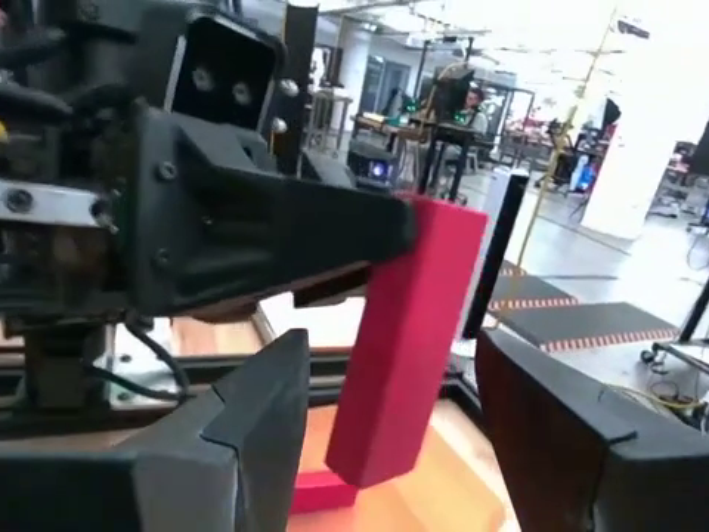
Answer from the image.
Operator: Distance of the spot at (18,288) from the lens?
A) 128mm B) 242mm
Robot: A
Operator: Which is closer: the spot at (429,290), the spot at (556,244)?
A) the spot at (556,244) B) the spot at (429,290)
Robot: B
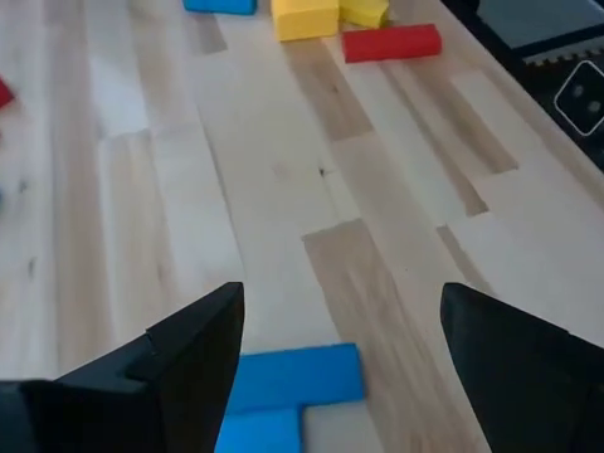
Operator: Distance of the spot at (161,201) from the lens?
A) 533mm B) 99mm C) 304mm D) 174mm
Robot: C
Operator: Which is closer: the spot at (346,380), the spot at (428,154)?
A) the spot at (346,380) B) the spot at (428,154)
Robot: A
